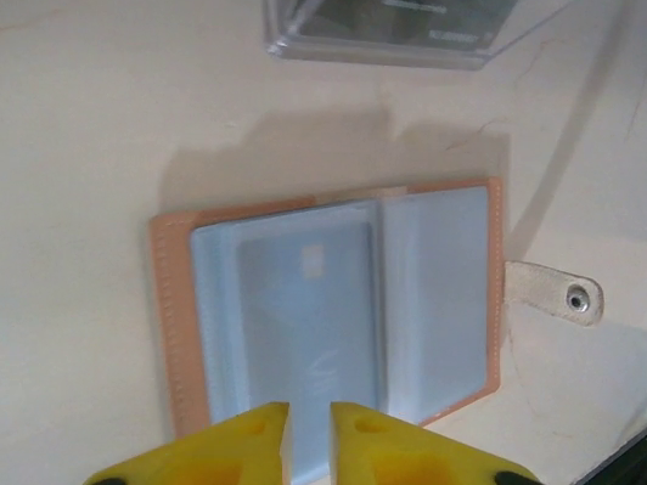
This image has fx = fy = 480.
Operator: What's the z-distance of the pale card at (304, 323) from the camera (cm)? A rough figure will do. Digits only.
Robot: 16
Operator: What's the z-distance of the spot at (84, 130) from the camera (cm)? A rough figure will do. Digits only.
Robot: 12
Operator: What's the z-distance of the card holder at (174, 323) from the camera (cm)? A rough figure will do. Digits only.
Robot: 14
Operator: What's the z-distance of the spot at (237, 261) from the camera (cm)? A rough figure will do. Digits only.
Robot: 14
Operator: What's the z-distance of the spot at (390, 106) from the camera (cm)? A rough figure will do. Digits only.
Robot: 18
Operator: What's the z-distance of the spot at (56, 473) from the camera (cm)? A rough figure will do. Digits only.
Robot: 13
